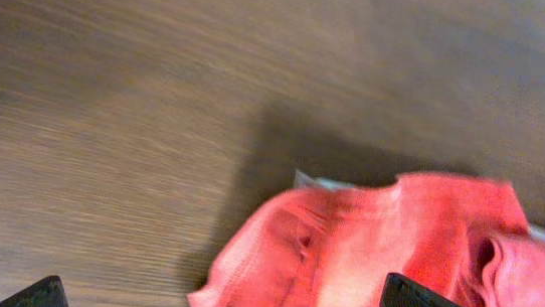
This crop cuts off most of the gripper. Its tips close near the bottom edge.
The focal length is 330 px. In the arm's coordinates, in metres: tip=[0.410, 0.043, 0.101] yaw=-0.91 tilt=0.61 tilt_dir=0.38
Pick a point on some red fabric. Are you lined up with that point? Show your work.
Red fabric: pixel (287, 302)
Spot straight below the gripper: (190, 253)
Gap right in the picture ≈ 0.059 m
Gap up in the picture ≈ -0.029 m
Picture right, in the arm's axes = (cos(yaw), sin(yaw)) = (cos(-0.91), sin(-0.91)) = (0.614, -0.790)
Picture up, in the arm's axes = (-sin(yaw), cos(yaw)) = (0.790, 0.614)
Move = gap right × picture right + gap up × picture up = 0.059 × (0.614, -0.790) + (-0.029) × (0.790, 0.614) = (0.013, -0.064) m
Target = tip + move = (0.410, 0.043) + (0.013, -0.064) = (0.423, -0.021) m
Distance to move = √(0.013² + (-0.064)²) = 0.065 m
Lined up (within 0.02 m)? 0.065 ≥ 0.02, so no
